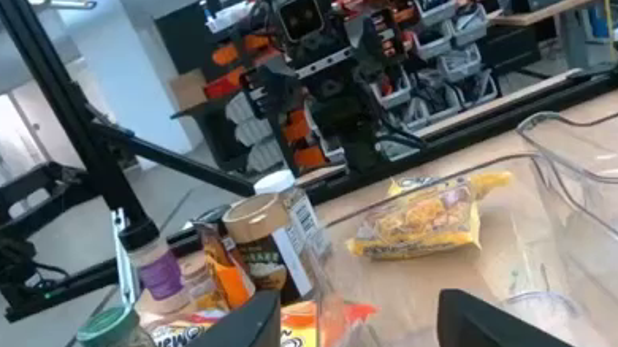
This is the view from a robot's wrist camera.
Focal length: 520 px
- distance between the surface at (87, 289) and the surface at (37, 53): 37.4 cm.
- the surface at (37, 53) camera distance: 70.0 cm.
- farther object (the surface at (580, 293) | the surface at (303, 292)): The surface at (303, 292).
